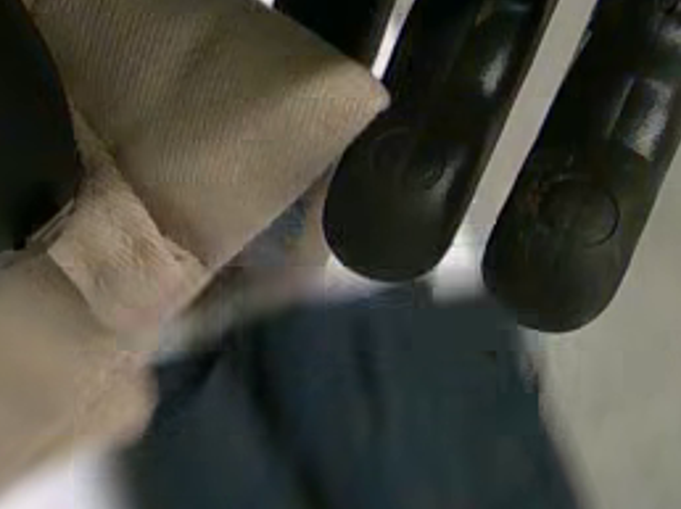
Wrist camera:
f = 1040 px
> So how far away from us is pixel (135, 491) in this picture?
30.9 cm
> How much extra distance from the camera does pixel (677, 196) have compared with pixel (291, 381)?
34.2 cm
> I'd like the distance from the camera to pixel (436, 410).
39.3 cm
